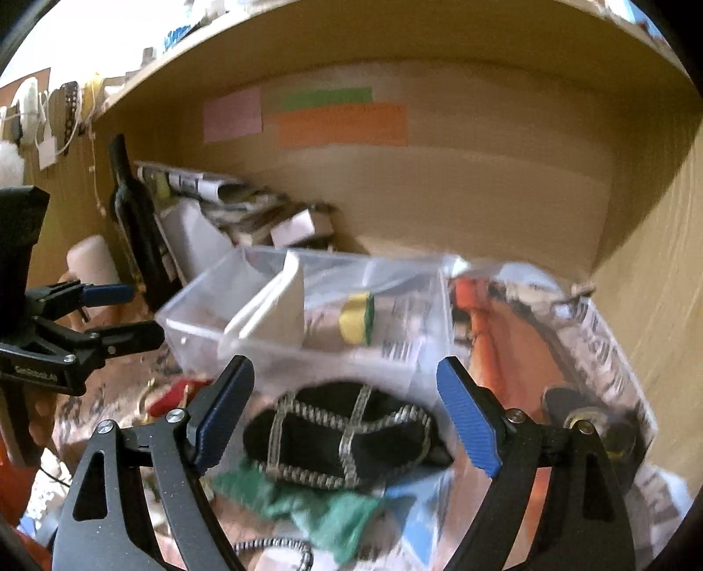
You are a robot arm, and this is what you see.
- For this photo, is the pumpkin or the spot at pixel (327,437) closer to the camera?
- I can't spot any pumpkin.
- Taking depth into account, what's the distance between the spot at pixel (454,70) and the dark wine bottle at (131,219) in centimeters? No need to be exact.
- Straight line: 48 centimeters.
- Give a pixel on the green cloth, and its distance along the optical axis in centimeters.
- (317,509), 13 centimeters
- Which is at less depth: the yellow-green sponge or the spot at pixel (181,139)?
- The yellow-green sponge, by the look of it.
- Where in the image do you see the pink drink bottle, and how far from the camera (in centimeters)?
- I can't answer that: there isn't a pink drink bottle in the photo.
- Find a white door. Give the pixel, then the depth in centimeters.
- I can't find the white door in this picture.
